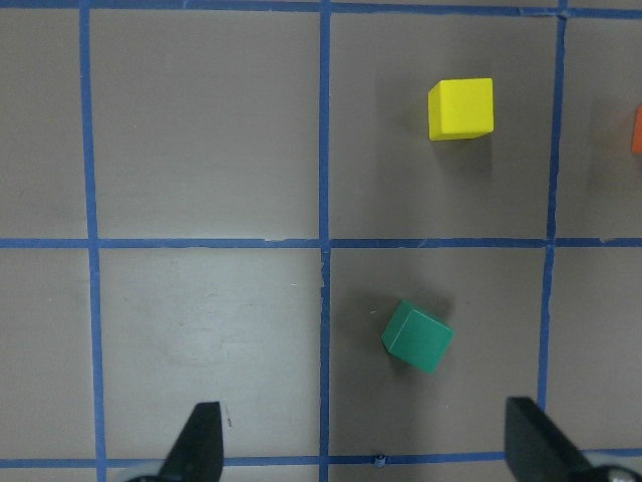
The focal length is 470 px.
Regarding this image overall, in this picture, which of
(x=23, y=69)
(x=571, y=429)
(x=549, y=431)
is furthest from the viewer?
(x=571, y=429)

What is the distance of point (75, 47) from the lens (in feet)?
1.516

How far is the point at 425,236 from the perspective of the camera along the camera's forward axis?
1.619ft

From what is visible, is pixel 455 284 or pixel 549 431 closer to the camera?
pixel 549 431

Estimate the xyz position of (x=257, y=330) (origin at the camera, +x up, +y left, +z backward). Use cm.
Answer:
(-9.4, 7.1, -49.6)

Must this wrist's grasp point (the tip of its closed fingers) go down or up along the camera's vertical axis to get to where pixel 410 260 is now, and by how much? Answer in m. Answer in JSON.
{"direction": "up", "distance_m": 0.039}

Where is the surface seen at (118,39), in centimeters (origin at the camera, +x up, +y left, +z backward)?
(20.3, 20.4, -46.3)

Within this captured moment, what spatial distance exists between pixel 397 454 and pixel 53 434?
373 mm

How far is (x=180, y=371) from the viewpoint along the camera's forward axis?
0.497 meters

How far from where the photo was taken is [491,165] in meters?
0.489

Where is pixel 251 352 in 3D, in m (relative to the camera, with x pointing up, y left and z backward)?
(-0.118, 0.077, -0.498)

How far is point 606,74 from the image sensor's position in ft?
1.593

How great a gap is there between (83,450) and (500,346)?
465 mm

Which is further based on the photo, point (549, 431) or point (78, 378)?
point (78, 378)

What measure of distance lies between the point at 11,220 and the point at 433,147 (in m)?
0.442

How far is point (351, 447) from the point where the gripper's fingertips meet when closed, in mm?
389

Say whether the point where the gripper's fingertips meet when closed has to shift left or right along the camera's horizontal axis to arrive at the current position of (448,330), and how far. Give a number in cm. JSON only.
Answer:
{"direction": "right", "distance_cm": 10.9}

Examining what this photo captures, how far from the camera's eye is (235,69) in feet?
1.543

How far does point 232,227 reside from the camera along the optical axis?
1.591 ft

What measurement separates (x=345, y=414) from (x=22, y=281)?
1.207 ft

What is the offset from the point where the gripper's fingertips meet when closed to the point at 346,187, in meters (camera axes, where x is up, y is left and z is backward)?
(0.115, -0.011, -0.325)

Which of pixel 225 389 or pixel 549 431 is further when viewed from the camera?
pixel 225 389

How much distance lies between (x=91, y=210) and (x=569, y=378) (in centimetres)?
54.3

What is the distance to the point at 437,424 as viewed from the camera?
51.3 centimetres

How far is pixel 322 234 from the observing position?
0.489 m

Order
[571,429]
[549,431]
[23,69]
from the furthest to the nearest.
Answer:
[571,429], [23,69], [549,431]

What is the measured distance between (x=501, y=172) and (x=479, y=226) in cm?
6.1
